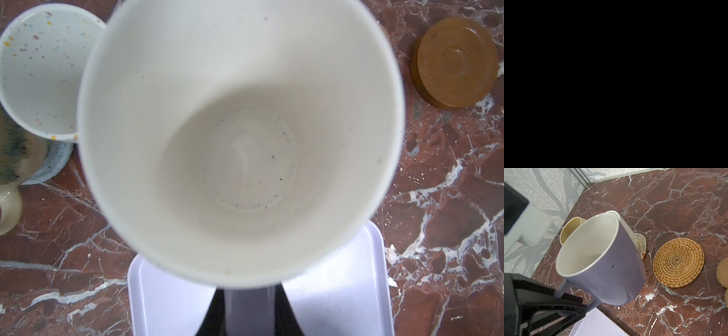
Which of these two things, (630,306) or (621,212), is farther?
(621,212)

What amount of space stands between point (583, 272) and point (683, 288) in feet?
0.675

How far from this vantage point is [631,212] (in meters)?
0.478

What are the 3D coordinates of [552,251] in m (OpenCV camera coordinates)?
(-0.256, 0.003, 0.673)

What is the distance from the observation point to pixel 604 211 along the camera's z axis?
580mm

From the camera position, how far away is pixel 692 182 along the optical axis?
0.389 metres

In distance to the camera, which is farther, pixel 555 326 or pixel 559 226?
pixel 559 226

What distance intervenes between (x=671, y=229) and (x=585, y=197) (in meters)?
0.499

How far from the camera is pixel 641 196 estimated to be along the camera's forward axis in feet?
1.597

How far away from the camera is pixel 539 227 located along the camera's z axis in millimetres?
134

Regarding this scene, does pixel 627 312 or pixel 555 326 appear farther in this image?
pixel 627 312

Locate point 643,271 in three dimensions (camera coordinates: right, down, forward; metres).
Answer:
(0.037, 0.025, 0.199)

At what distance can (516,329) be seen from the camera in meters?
0.119

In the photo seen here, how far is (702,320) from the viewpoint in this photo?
22.8 cm

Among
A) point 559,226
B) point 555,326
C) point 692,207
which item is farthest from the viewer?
point 559,226

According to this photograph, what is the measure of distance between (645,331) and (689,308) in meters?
0.093

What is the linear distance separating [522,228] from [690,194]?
37.3cm

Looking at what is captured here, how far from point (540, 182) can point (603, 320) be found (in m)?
0.635

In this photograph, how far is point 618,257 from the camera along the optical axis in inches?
6.24

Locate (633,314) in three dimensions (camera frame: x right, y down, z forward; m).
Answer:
(0.037, 0.123, 0.311)

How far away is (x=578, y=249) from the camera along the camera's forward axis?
222 mm

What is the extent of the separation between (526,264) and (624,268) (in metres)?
0.683

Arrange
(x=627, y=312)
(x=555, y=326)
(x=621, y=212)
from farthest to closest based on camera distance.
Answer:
(x=621, y=212)
(x=627, y=312)
(x=555, y=326)
